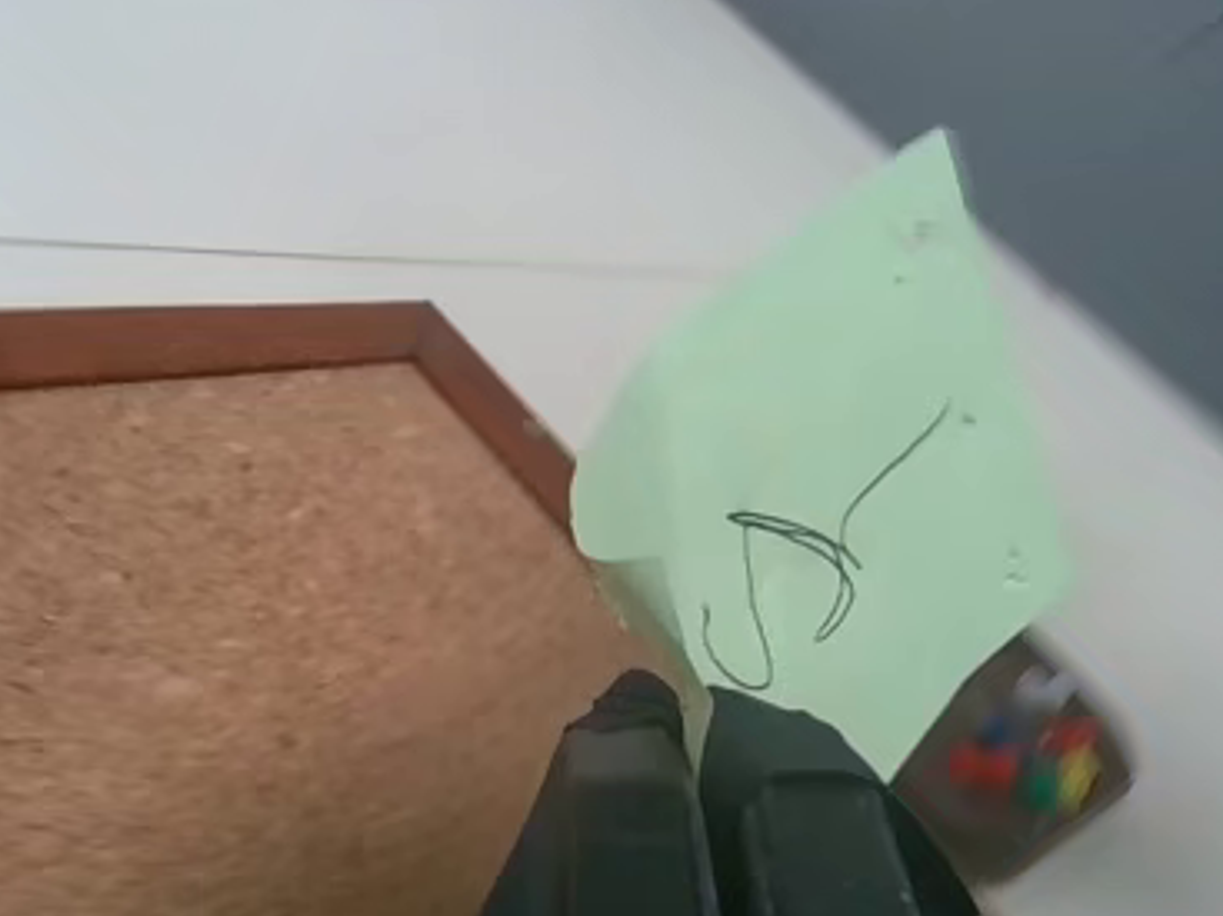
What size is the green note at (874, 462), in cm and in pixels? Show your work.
Real size ≈ 4.5 cm
Opposite edges: (707, 302), (1034, 615)
Apparent size = √((1034 − 707)² + (615 − 302)²) = 453 px
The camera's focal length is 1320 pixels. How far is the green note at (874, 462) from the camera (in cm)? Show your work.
Depth = focal length × real size ÷ apparent size = 1320 × 4.5 ÷ 453 = 13.1 cm
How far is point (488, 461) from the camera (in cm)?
25.9
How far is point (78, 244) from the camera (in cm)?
26.0
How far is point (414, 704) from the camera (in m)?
0.20
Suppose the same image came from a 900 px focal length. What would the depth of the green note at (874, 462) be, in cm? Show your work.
Depth = focal length × real size ÷ apparent size = 900 × 4.5 ÷ 453 = 8.9 cm
